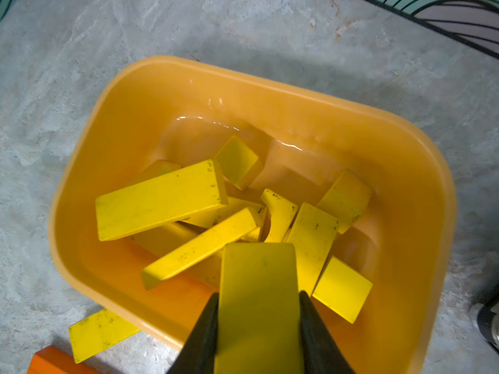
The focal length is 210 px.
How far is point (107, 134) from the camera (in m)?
0.192
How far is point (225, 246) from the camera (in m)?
0.085
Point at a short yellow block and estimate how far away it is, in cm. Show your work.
Position in the image: (341, 291)
Edge pixels: (330, 308), (355, 270)
Span in pixels = √((355 − 330)² + (308 − 270)²) = 45 px
Real span ≈ 2.9 cm
Distance from the camera = focal length × real span ÷ span in pixels = 210 × 2.9 ÷ 45 = 13.5 cm
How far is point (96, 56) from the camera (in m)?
0.246
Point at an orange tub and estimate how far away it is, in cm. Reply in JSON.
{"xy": [172, 107], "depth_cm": 21.2}
